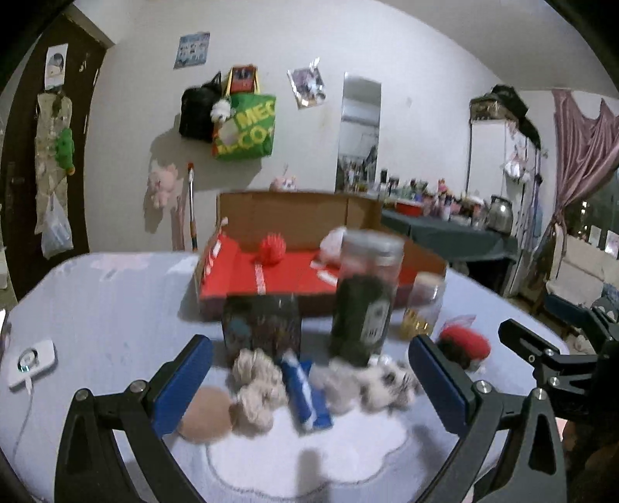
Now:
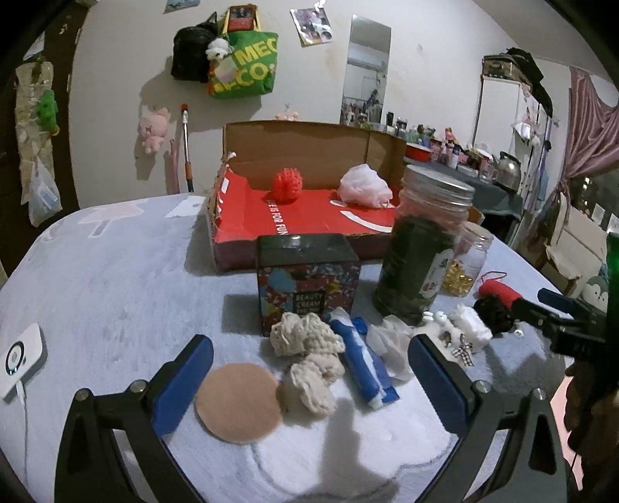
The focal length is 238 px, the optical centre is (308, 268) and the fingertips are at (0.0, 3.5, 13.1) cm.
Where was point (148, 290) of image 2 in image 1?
[147, 330]
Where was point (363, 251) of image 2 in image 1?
[319, 306]
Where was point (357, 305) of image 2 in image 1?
[313, 351]
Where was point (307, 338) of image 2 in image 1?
[253, 368]
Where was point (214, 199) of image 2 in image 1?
[202, 262]
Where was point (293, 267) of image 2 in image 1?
[247, 316]
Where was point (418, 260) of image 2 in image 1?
[361, 311]
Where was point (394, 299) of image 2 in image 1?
[343, 346]
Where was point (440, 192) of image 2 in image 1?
[369, 253]
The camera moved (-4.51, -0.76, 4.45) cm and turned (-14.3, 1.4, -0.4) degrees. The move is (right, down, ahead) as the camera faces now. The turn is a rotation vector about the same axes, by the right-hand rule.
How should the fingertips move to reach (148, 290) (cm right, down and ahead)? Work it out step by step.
Match in image 1: (147, 330)
Lens distortion: too large to triangulate
Depth: about 19.0 cm
Right of the camera: about -15.4 cm
Down from the camera: about 2.2 cm
Offset = (right, down, depth) - fingertips = (-15.4, 2.2, 19.0) - (0.0, 3.5, 13.1) = (-15.4, -1.3, 5.9) cm
Between the fingers? no
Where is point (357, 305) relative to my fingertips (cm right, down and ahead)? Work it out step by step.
Match in image 1: (313, 351)
Lens distortion: small
Without the rotation = (313, 351) rotated by (14.3, -1.4, 0.4) degrees = (307, 289)
Disparity in x = 307 - 357 = -50 px
Pixels from centre = 307 - 308 = -1 px
Depth = (focal length * move right - pixels from centre * move ahead) / disparity = (238 * (-4.51) - (-1) * 4.45) / (-50) = (-1073.38 - (-4.45)) / (-50) = -1068.93 / (-50) = 21.4 cm
Right of the camera: about 4.5 cm
Down from the camera: about 3.5 cm
Offset = (right, down, depth) - fingertips = (4.5, 3.5, 21.4) - (0.0, 3.5, 13.1) = (4.5, 0.0, 8.3) cm
Between the fingers? no
